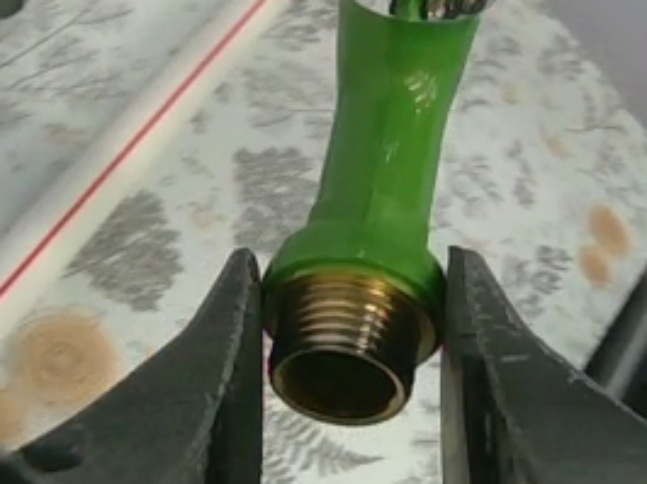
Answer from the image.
1. I'm trying to tell which is farther from the camera, the point at (x=575, y=263) or the point at (x=628, y=35).
the point at (x=628, y=35)
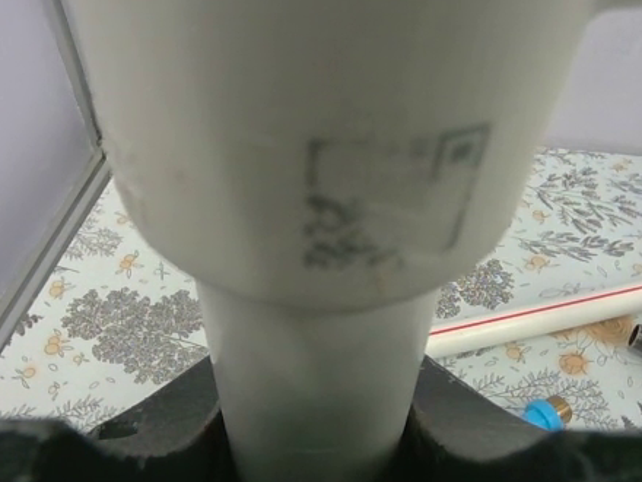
2. I'm trying to tell which is farther from the camera, the point at (x=585, y=165) or the point at (x=266, y=313).
the point at (x=585, y=165)
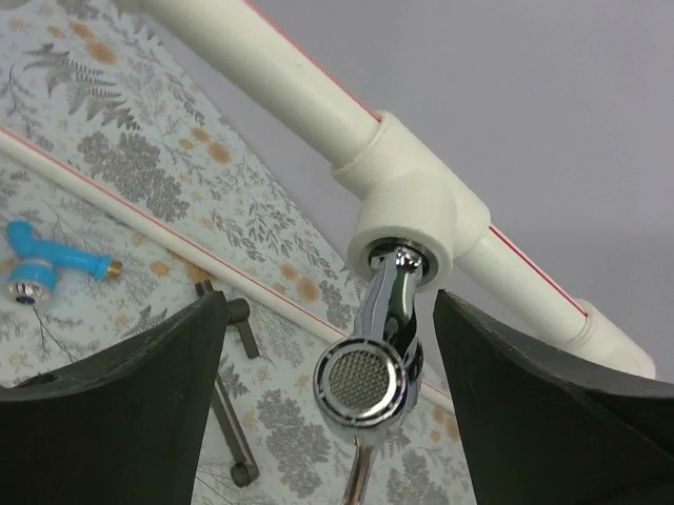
3. I'm trying to tell which is farther from the camera, the point at (x=261, y=68) or the point at (x=74, y=337).
the point at (x=74, y=337)
